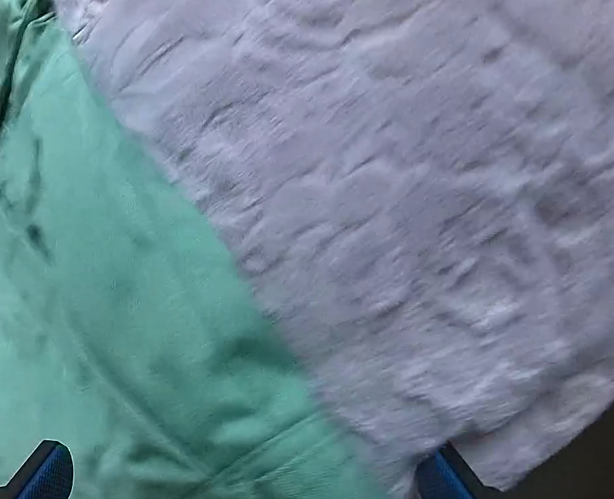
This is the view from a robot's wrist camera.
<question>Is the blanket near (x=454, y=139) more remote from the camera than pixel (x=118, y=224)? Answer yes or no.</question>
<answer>no</answer>
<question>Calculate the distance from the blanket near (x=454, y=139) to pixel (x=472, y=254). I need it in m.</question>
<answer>Approximately 0.028 m.</answer>
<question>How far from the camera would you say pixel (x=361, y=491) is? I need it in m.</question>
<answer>About 0.098 m from the camera.</answer>
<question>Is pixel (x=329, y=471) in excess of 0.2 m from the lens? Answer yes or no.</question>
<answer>no</answer>
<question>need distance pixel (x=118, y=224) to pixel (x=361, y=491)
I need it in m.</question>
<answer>Roughly 0.115 m.</answer>
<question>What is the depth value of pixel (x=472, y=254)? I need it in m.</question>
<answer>Around 0.094 m.</answer>
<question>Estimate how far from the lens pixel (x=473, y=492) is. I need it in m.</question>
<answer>Pixel (x=473, y=492) sits about 0.076 m away.</answer>
